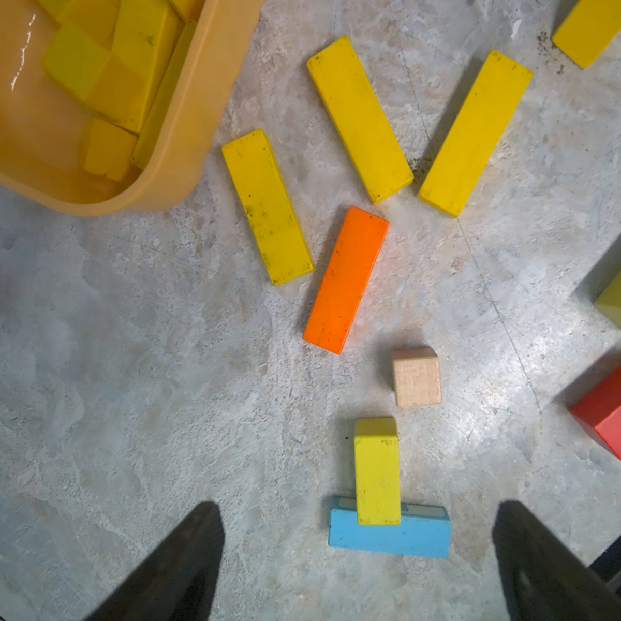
<question>how long is the orange bar actually, not in the image
[A] 8.8 cm
[B] 12.7 cm</question>
<answer>[A]</answer>
<question>Measure the width of the orange bar from the image.
[A] 5.2 cm
[B] 17.4 cm
[C] 9.5 cm
[D] 2.8 cm</question>
<answer>[D]</answer>
<question>Give the depth of the desk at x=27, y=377 relative to the camera.
[A] 26.2 cm
[B] 37.9 cm</question>
<answer>[A]</answer>
